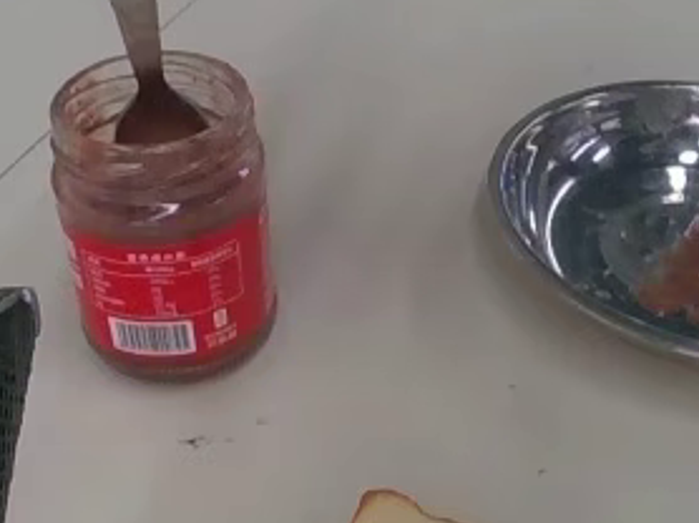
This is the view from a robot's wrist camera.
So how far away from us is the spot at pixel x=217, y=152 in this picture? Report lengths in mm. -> I'd say 248 millimetres.
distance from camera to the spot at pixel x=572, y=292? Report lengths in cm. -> 28.2 centimetres from the camera.
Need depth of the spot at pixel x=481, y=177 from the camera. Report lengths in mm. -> The spot at pixel x=481, y=177 sits about 357 millimetres away.
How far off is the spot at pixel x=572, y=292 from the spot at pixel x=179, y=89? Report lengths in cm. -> Close to 12.1 centimetres.
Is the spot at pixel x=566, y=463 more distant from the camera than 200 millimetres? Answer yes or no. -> yes
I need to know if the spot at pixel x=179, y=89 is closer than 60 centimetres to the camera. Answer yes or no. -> yes
